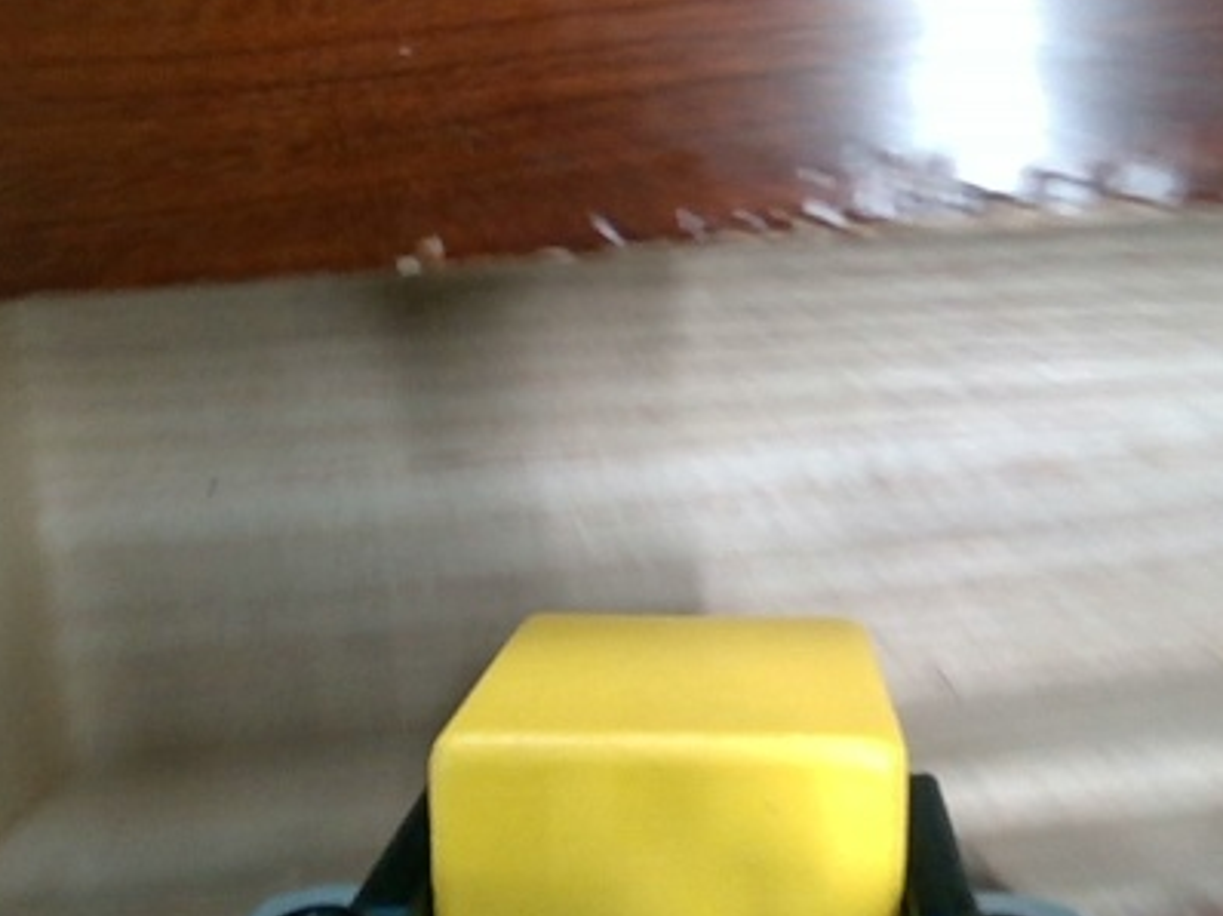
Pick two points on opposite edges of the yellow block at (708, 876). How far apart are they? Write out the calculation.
Real size ≈ 4.9 cm
Edges: (434, 876), (901, 876)
Size in the image = 901 − 434 = 467 px
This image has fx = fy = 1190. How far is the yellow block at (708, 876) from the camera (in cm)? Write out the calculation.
Depth = focal length × real size ÷ size in the image = 1190 × 4.9 ÷ 467 = 12.5 cm
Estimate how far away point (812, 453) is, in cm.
24.4
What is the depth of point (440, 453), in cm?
23.6
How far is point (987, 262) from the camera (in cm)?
24.4
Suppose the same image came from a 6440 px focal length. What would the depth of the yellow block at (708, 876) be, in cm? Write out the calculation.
Depth = focal length × real size ÷ size in the image = 6440 × 4.9 ÷ 467 = 67.6 cm
